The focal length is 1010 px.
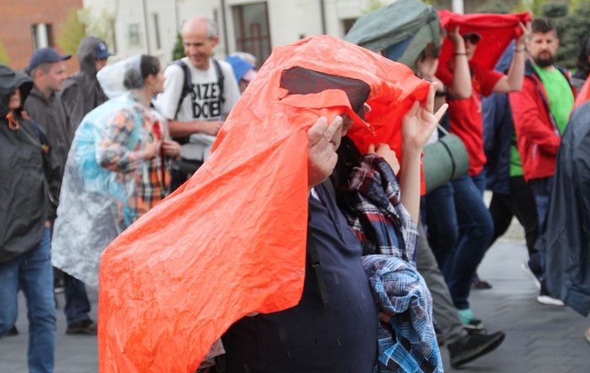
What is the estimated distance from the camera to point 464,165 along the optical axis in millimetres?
6179

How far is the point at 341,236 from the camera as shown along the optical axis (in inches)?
106

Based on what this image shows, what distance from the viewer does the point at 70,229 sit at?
21.8 feet

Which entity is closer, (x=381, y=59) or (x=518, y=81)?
(x=381, y=59)

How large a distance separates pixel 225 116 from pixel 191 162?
499mm

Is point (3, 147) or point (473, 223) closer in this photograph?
point (3, 147)

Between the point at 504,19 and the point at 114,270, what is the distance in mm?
4782

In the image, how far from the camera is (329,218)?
106 inches

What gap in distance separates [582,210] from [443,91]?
120cm

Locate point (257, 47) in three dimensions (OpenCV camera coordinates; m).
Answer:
(-1.55, -5.74, 41.44)

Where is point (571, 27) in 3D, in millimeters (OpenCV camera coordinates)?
(5043, -2904, 18284)

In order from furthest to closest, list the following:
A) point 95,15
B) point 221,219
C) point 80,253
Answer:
point 95,15 → point 80,253 → point 221,219

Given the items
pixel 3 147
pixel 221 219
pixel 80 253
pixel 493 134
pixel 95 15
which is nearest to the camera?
pixel 221 219

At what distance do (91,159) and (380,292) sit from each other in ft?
13.4

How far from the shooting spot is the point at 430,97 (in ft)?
10.2

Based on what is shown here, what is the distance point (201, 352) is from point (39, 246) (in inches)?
136

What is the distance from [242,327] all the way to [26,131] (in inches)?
137

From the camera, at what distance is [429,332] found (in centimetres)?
274

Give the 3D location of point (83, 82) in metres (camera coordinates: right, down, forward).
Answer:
(-1.74, -0.86, 8.29)

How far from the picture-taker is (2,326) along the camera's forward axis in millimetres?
5338

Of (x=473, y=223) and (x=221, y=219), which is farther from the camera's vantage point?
(x=473, y=223)

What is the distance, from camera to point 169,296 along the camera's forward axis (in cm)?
237

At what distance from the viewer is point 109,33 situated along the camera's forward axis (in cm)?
3573
